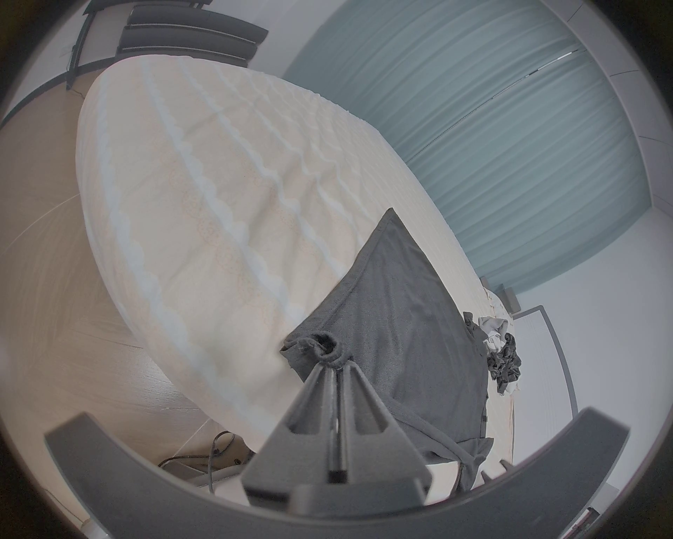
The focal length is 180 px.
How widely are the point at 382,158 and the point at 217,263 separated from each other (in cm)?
74.4

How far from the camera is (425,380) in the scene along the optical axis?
20.9 centimetres

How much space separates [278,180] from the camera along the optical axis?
19.2cm

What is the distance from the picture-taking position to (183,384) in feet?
0.27

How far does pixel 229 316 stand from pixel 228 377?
39 millimetres

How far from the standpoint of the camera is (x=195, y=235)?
0.11m

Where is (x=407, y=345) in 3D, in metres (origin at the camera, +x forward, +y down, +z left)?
(0.211, 0.095, -0.092)

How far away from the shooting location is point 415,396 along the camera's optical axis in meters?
0.18

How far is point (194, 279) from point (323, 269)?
11.5cm

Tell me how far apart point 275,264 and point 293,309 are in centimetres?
4.1

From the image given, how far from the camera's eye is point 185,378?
8.3 cm

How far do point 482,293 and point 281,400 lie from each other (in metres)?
1.49

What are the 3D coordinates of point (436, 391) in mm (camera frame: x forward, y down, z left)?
(215, 177, -148)

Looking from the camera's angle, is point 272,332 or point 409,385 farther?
point 409,385

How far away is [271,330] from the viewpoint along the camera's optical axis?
124 mm

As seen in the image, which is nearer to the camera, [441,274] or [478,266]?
[441,274]

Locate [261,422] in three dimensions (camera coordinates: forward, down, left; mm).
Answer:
(96, 103, 50)

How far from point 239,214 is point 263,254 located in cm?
4.2

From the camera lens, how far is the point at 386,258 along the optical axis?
0.28 meters

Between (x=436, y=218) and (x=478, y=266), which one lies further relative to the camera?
(x=478, y=266)

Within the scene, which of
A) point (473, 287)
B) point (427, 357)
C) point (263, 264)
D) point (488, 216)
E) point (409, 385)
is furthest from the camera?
point (488, 216)

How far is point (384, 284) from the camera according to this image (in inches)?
9.43

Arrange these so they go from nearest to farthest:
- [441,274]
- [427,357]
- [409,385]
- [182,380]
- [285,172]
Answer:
[182,380] < [409,385] < [285,172] < [427,357] < [441,274]
